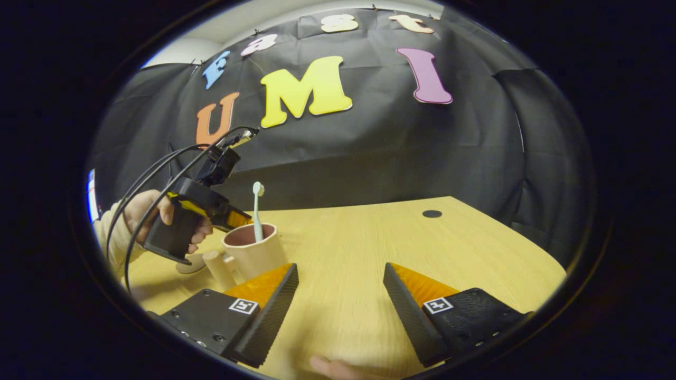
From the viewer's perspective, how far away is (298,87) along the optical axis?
19.49 inches

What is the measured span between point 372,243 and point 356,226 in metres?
0.094

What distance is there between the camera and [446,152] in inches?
19.48

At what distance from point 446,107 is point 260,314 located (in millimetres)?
739

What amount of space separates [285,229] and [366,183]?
1.013ft

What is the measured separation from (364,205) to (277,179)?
327mm

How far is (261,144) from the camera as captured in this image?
1.884 feet

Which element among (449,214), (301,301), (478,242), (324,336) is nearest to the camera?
(324,336)

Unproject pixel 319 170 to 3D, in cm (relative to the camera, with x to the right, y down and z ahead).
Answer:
(-5.4, -13.9, 57.2)

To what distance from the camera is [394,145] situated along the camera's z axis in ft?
1.695

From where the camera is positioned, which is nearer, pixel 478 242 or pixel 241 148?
pixel 478 242

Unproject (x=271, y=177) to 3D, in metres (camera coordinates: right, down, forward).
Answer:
(-0.236, -0.124, 0.601)

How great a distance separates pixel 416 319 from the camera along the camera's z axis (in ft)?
0.218

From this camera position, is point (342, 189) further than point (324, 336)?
Yes

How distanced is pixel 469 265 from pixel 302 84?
759mm

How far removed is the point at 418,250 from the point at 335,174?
39.7 centimetres

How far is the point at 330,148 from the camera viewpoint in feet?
1.783

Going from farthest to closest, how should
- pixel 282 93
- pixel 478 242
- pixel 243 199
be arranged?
pixel 243 199 > pixel 282 93 > pixel 478 242

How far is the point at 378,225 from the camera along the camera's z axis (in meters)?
0.393

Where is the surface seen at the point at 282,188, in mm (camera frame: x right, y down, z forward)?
(-193, -77, 609)

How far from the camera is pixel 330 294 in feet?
0.627

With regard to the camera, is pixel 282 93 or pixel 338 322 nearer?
pixel 338 322

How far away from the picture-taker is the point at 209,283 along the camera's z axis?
0.692ft
